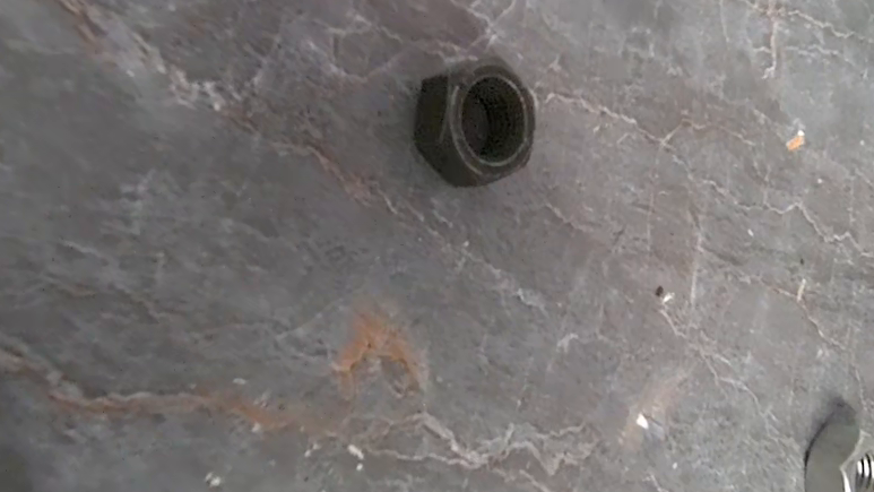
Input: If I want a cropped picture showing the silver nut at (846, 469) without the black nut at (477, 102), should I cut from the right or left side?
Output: left
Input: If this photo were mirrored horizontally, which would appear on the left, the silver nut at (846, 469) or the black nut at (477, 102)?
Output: the silver nut
